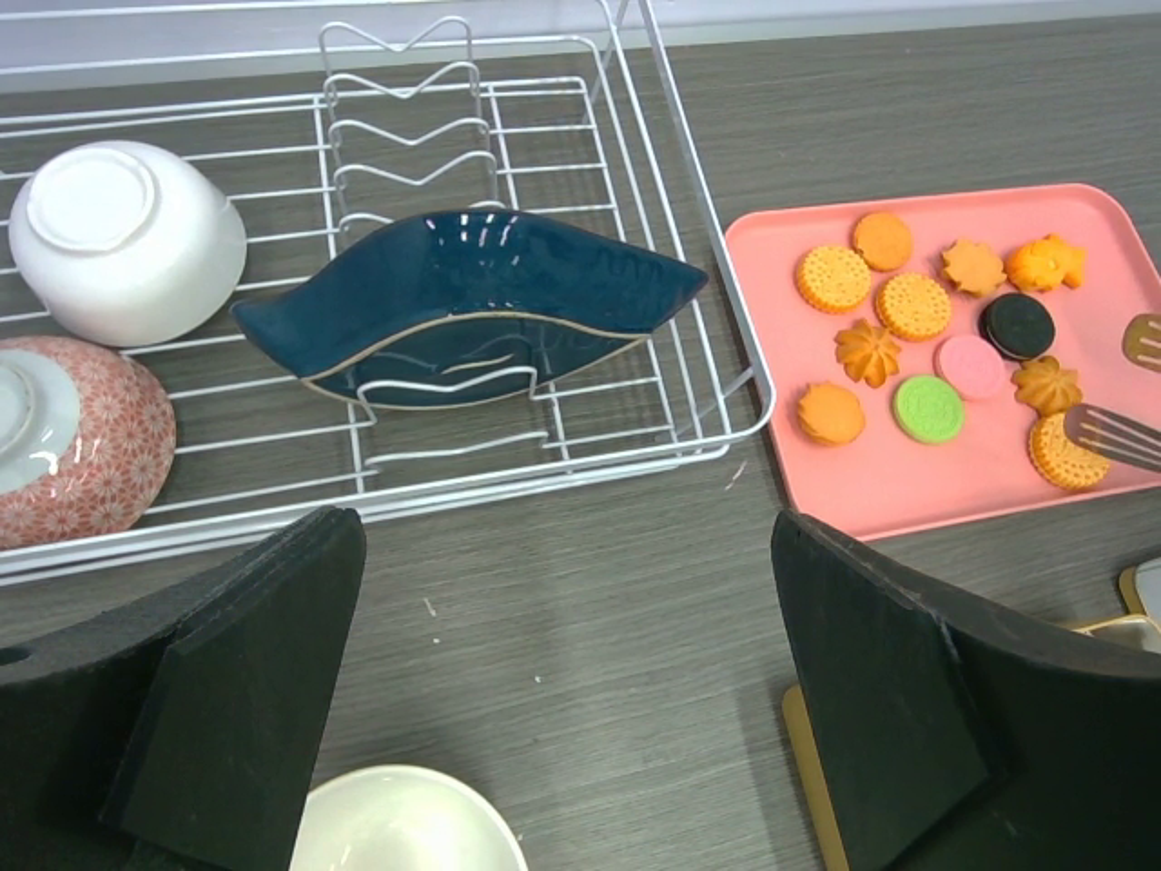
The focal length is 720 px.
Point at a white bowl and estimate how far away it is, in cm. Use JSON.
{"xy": [127, 244], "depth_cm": 33.5}
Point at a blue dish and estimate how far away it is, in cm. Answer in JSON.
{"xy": [448, 298], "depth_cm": 28.2}
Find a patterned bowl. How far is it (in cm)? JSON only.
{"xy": [86, 418], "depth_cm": 31.8}
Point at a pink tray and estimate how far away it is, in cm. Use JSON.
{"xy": [884, 485], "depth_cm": 42.1}
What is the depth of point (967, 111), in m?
0.532
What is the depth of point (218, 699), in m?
0.089
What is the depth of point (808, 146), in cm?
50.3
